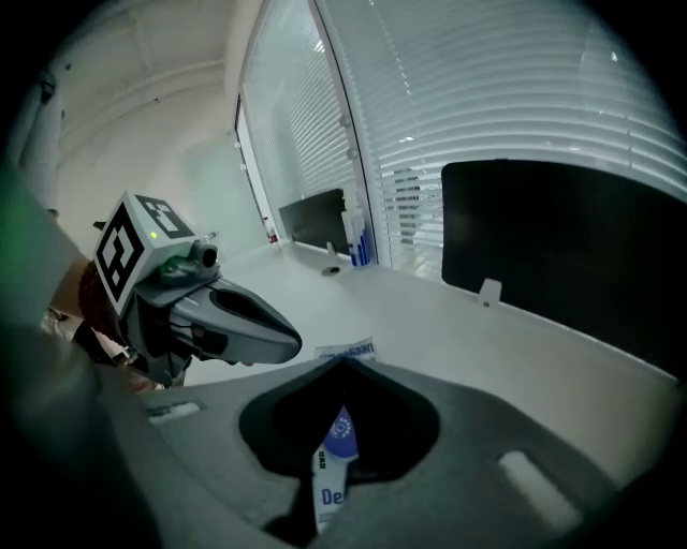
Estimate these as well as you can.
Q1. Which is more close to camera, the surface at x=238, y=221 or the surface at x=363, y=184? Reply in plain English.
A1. The surface at x=363, y=184, by the look of it.

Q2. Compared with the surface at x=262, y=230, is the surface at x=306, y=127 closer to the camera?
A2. yes

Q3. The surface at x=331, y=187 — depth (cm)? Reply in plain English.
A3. Close to 53.0 centimetres.

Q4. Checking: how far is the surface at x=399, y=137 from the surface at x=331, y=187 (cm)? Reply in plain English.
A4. It comes to 30.1 centimetres.

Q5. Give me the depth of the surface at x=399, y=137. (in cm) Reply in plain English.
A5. 28.0 centimetres or so.

